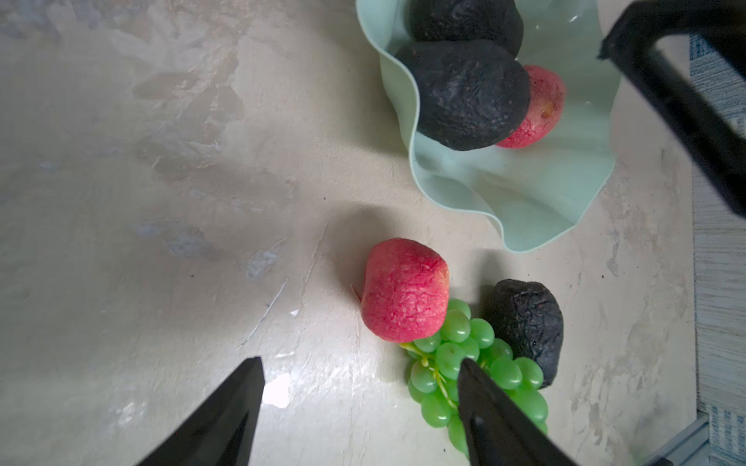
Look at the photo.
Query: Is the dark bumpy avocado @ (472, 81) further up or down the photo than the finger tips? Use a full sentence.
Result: The dark bumpy avocado @ (472, 81) is further up in the photo.
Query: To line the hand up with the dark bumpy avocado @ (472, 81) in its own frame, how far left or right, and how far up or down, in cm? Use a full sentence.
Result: The alignment correction needed for the dark bumpy avocado @ (472, 81) in gripper coordinates is 6.8 cm right and 9.0 cm up.
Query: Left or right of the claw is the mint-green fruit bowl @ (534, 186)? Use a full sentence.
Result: With the gripper as reference, the mint-green fruit bowl sits to the right.
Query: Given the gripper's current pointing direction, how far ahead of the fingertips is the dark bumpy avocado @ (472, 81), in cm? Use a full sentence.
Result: Depth-wise, along the approach, the dark bumpy avocado @ (472, 81) lies in front of the fingers by 10.9 cm.
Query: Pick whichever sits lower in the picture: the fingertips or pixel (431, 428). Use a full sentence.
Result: Pixel (431, 428) is lower in the picture.
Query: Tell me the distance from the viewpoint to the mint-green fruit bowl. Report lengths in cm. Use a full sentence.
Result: Relative to the camera, the mint-green fruit bowl sits at a depth of 21.4 cm.
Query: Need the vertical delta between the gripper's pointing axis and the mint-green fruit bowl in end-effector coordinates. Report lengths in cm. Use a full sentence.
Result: The vertical component of the mint-green fruit bowl's offset from the gripper axis, in the wrist image, is 1.8 cm up.
